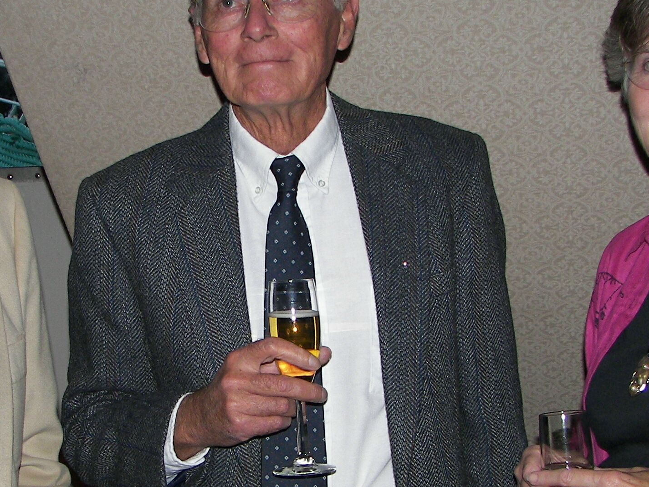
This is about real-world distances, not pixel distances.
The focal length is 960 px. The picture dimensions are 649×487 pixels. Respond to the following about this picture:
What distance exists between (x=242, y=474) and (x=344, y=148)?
0.71 metres

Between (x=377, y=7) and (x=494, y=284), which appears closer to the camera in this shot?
(x=494, y=284)

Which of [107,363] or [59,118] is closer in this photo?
[107,363]

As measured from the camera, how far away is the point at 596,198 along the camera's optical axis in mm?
3048

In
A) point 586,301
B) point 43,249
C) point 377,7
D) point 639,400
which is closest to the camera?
point 639,400

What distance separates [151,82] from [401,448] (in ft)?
5.22

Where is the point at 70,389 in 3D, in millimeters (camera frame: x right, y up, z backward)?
(-527, -302, -1951)

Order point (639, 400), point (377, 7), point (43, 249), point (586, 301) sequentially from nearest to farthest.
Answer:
point (639, 400)
point (377, 7)
point (586, 301)
point (43, 249)

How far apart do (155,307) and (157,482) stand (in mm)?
345

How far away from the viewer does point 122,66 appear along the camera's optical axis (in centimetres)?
292

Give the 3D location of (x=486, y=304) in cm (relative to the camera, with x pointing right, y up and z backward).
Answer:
(32, -12, -195)

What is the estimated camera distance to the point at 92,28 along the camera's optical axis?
284 centimetres

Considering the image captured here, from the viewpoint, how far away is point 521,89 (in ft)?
9.37

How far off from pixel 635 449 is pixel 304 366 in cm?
67

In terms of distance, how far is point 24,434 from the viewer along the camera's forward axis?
1.94 m

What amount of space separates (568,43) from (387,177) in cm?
102

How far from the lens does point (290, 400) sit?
1646 millimetres

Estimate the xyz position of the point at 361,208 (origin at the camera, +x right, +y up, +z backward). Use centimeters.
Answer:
(7, 7, -196)

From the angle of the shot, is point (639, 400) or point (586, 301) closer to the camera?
point (639, 400)

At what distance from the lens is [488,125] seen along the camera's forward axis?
295 centimetres

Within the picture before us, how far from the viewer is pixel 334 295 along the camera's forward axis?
6.33 ft

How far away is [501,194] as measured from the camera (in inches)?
122

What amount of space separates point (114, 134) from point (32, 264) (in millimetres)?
1191
